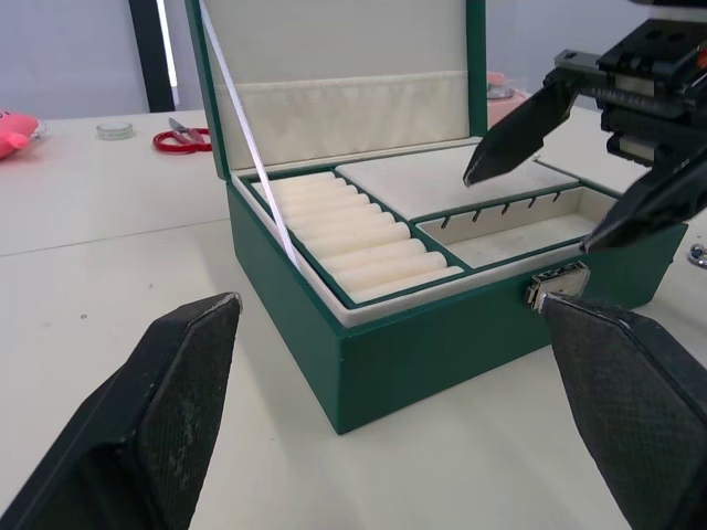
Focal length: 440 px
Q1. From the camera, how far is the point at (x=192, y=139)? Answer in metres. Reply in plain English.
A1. Approximately 0.534 m.

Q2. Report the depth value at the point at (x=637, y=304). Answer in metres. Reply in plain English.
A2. 0.273 m from the camera.

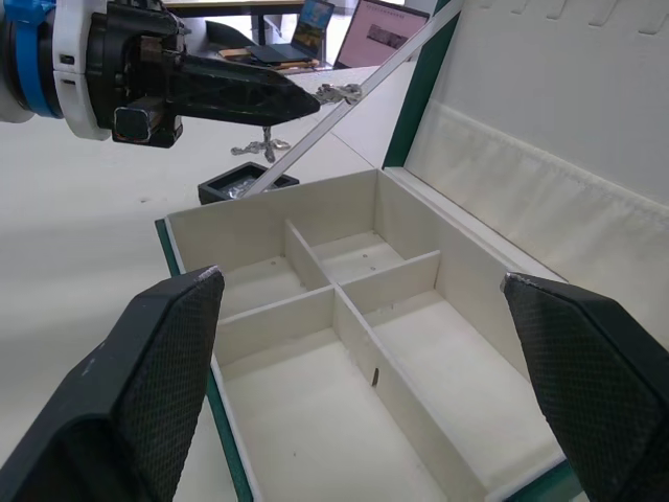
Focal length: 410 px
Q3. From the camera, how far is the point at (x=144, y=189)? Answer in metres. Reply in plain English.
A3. Approximately 0.400 m.

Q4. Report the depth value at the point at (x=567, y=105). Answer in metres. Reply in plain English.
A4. 0.218 m from the camera.

